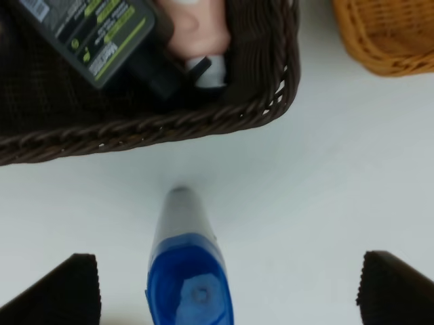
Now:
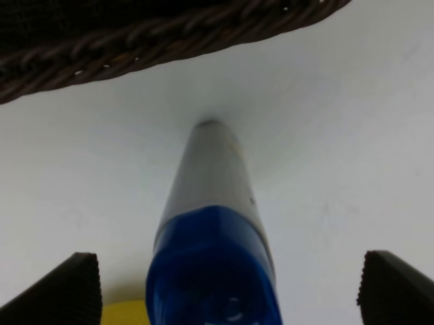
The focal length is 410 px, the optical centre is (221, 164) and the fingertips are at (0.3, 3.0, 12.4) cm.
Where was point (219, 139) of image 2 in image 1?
[188, 199]
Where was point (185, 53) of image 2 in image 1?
[176, 138]
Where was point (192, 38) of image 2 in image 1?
[181, 129]
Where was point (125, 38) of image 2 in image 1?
[136, 126]
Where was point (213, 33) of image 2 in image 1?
[195, 127]
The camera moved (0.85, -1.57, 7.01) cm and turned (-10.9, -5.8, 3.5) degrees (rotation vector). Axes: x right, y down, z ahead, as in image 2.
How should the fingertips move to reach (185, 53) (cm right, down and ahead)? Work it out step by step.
Same point in image 1: (176, 138)
Lens distortion: small
Without the rotation = (176, 138) rotated by (10.9, 5.8, -3.5) degrees = (213, 60)
Disparity in x = 213 - 185 = 28 px
Pixels from centre = 213 - 221 = -8 px
Depth = (focal length × move right - pixels from centre × move ahead) / disparity = (410 × 0.85 - (-8) × 7.01) / 28 = (348.5 - (-56.08)) / 28 = 404.58 / 28 = 14.4 cm
Right of the camera = (x - centre x) × depth / focal length = (185 - 221) × 14.4 / 410 = -1.3 cm
Down from the camera = (y - centre y) × depth / focal length = (53 - 164) × 14.4 / 410 = -3.9 cm
Offset = (right, down, depth) - fingertips = (-1.3, -3.9, 14.4) - (0.3, 3.0, 12.4) = (-1.6, -6.9, 2.0) cm
Would closing now pinch that exact spot? no
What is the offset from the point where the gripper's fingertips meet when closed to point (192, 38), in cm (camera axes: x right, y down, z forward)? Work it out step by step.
Same point in image 1: (181, 129)
Lens distortion: small
Without the rotation = (181, 129) rotated by (10.9, 5.8, -3.5) degrees = (218, 50)
Disparity in x = 218 - 192 = 26 px
Pixels from centre = 218 - 221 = -3 px
Depth = (focal length × move right - pixels from centre × move ahead) / disparity = (410 × 0.85 - (-3) × 7.01) / 26 = (348.5 - (-21.03)) / 26 = 369.53 / 26 = 14.2 cm
Right of the camera = (x - centre x) × depth / focal length = (192 - 221) × 14.2 / 410 = -1.0 cm
Down from the camera = (y - centre y) × depth / focal length = (38 - 164) × 14.2 / 410 = -4.4 cm
Offset = (right, down, depth) - fingertips = (-1.0, -4.4, 14.2) - (0.3, 3.0, 12.4) = (-1.3, -7.4, 1.8) cm
Would closing now pinch that exact spot? no
